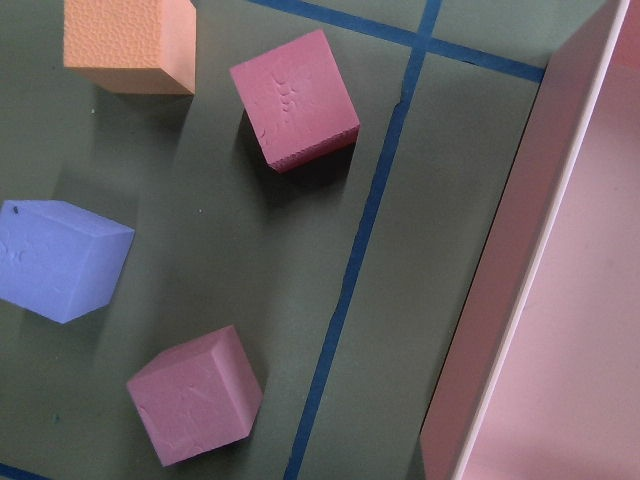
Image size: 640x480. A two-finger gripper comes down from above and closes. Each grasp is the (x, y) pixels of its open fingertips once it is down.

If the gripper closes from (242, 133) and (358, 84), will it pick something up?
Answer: Yes

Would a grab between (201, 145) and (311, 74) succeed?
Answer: No

